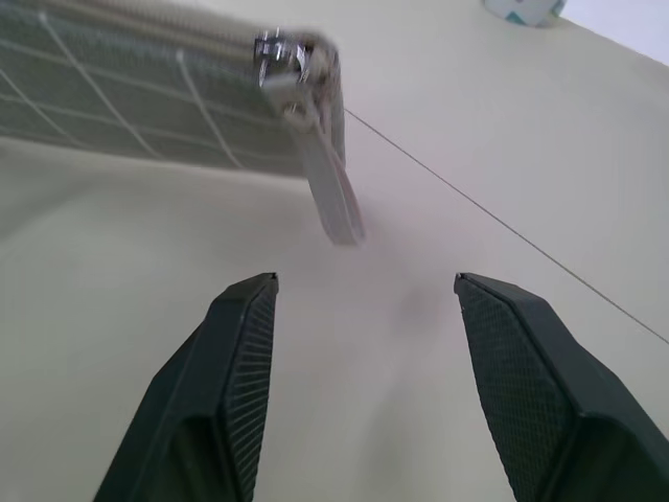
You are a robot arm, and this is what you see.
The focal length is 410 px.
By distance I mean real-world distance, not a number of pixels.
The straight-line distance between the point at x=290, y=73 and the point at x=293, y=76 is 0.1 centimetres.
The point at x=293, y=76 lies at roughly 10.5 centimetres from the camera.
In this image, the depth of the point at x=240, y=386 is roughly 6.5 centimetres.
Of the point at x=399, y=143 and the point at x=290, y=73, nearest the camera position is the point at x=290, y=73.
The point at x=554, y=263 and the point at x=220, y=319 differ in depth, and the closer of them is the point at x=220, y=319.
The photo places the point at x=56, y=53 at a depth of 12.5 centimetres.
